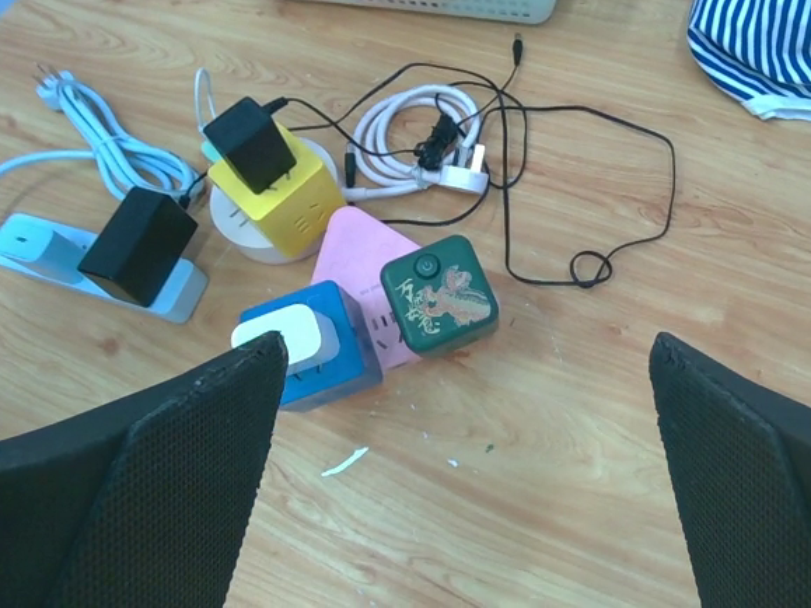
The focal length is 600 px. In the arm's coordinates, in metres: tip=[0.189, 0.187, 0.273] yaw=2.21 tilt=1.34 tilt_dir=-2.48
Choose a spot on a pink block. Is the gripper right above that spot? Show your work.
Pink block: pixel (362, 243)
Spot straight below the gripper: (526, 486)
Error right in the image ~ -0.105 m
Error up in the image ~ 0.153 m
Image right, in the arm's axes = (cos(yaw), sin(yaw)) = (cos(2.21), sin(2.21)) = (-0.597, 0.803)
Image up, in the arm's axes = (-sin(yaw), cos(yaw)) = (-0.803, -0.597)
Move = error right * image right + error up * image up = -0.105 * (-0.597, 0.803) + 0.153 * (-0.803, -0.597) = (-0.060, -0.176) m
New position = tip + move = (0.189, 0.187) + (-0.060, -0.176) = (0.129, 0.011) m
Length of the move = sqrt((-0.060)**2 + (-0.176)**2) = 0.186 m
Lined up (within 0.02 m)? 0.186 >= 0.02, so no
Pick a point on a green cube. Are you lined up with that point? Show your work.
Green cube: pixel (436, 282)
Spot straight below the gripper: (526, 486)
Error right in the image ~ -0.043 m
Error up in the image ~ 0.099 m
Image right, in the arm's axes = (cos(yaw), sin(yaw)) = (cos(2.21), sin(2.21)) = (-0.597, 0.803)
Image up, in the arm's axes = (-sin(yaw), cos(yaw)) = (-0.803, -0.597)
Move = error right * image right + error up * image up = -0.043 * (-0.597, 0.803) + 0.099 * (-0.803, -0.597) = (-0.054, -0.094) m
New position = tip + move = (0.189, 0.187) + (-0.054, -0.094) = (0.135, 0.093) m
Length of the move = sqrt((-0.054)**2 + (-0.094)**2) = 0.108 m
Lined up (within 0.02 m)? 0.108 >= 0.02, so no
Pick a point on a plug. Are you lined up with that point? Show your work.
Plug: pixel (464, 180)
Spot straight below the gripper: (526, 486)
Error right in the image ~ -0.037 m
Error up in the image ~ 0.210 m
Image right, in the arm's axes = (cos(yaw), sin(yaw)) = (cos(2.21), sin(2.21)) = (-0.597, 0.803)
Image up, in the arm's axes = (-sin(yaw), cos(yaw)) = (-0.803, -0.597)
Move = error right * image right + error up * image up = -0.037 * (-0.597, 0.803) + 0.210 * (-0.803, -0.597) = (-0.147, -0.155) m
New position = tip + move = (0.189, 0.187) + (-0.147, -0.155) = (0.042, 0.032) m
Length of the move = sqrt((-0.147)**2 + (-0.155)**2) = 0.214 m
Lined up (within 0.02 m)? 0.214 >= 0.02, so no
